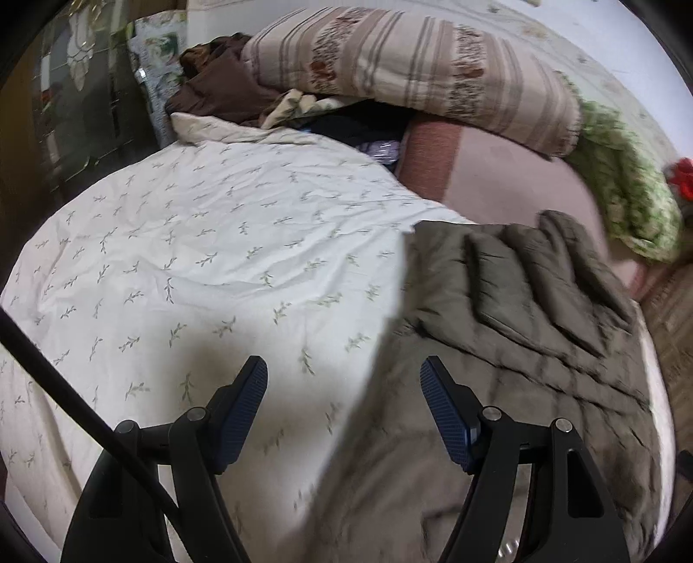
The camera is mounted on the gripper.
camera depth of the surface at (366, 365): 0.235 metres.
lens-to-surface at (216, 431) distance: 0.066 metres.
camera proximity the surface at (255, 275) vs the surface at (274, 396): The surface at (274, 396).
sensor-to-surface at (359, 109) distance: 0.507 metres.
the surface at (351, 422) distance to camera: 0.198 metres.
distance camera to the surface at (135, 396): 0.160 metres.
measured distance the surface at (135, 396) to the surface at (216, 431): 0.173 metres.
